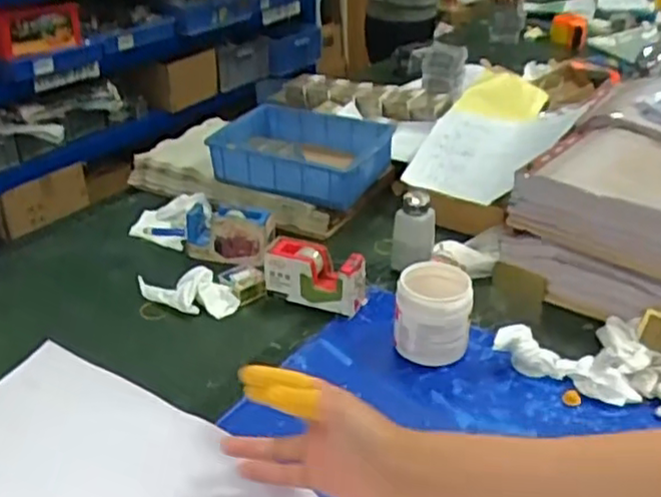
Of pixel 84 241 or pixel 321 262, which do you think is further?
pixel 84 241

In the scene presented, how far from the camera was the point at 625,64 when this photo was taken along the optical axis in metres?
1.679

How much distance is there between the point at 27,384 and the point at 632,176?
811mm

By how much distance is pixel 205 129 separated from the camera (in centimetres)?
138.7

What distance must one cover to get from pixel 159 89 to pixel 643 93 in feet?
5.255

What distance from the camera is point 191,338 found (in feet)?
3.014

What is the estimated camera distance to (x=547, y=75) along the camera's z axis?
159.0cm

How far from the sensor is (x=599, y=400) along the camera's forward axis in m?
0.821

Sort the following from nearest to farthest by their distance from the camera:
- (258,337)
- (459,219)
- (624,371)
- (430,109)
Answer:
(624,371), (258,337), (459,219), (430,109)

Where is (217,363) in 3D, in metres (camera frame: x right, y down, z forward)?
(-0.144, 0.146, 0.866)

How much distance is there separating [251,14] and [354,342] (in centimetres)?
178.5

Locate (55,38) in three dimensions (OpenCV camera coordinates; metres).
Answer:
(-0.787, -0.601, 1.945)

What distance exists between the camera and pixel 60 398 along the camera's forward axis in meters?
0.559

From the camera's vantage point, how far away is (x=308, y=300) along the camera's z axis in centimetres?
96.6

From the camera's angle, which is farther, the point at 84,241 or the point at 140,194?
the point at 140,194

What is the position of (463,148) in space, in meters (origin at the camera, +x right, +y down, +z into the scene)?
(0.232, -0.174, 1.188)

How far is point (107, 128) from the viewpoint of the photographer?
7.227ft

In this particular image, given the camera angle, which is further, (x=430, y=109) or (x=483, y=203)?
(x=430, y=109)

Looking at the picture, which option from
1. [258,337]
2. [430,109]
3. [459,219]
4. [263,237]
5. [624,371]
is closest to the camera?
[624,371]

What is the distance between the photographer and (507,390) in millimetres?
844

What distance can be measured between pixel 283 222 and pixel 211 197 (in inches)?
5.89

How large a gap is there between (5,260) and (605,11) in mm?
2342

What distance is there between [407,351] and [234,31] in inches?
71.56
